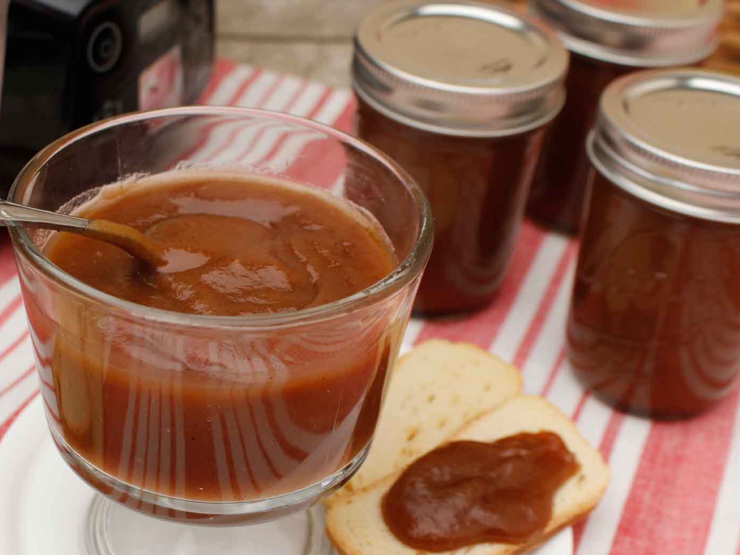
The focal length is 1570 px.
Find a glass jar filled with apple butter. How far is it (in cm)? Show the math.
Position in the image: (685, 232)
Endpoints: (631, 408), (737, 78)
Span in the image = sqrt((737 - 631)^2 + (408 - 78)^2) = 347 px
True span ≈ 10.6 cm
Depth = focal length * true span / span in the image = 1570 * 10.6 / 347 = 48.0 cm
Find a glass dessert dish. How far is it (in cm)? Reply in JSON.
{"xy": [210, 372], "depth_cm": 35.7}
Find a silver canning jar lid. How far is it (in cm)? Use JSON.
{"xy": [712, 146], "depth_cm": 46.8}
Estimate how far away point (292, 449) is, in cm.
38.1
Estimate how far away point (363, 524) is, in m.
0.435
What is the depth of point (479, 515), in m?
0.431
